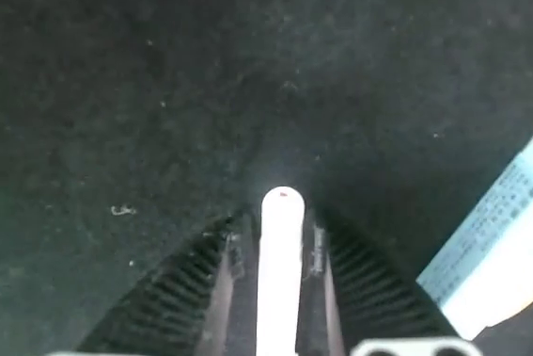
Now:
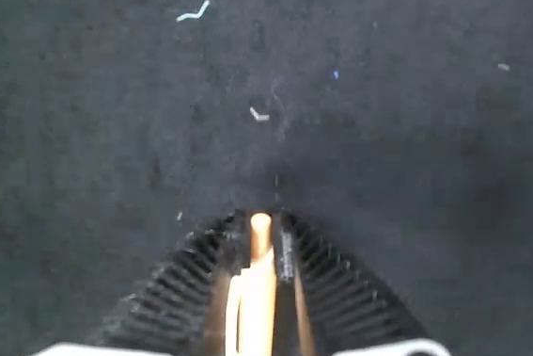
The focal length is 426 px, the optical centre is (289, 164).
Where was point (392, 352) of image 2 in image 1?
on the gripper
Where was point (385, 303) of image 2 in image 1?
on the gripper
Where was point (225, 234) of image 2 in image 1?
on the gripper
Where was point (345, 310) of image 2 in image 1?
on the gripper
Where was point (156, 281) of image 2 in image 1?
on the gripper
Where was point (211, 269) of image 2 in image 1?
on the gripper
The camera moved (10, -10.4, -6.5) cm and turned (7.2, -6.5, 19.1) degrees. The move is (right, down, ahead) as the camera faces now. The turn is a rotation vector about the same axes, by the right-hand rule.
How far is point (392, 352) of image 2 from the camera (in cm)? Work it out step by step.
Same point in image 1: it moves with the camera, so can't triangulate
Depth ≈ 7.8 cm
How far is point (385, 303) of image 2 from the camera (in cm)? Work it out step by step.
Same point in image 1: it moves with the camera, so can't triangulate
Depth ≈ 9.3 cm
